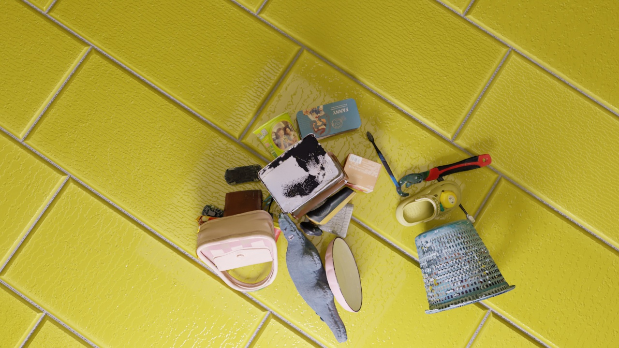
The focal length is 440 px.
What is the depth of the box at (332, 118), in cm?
122.3
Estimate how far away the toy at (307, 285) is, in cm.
114.2
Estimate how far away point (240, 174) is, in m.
1.20
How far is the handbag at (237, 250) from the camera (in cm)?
113.2
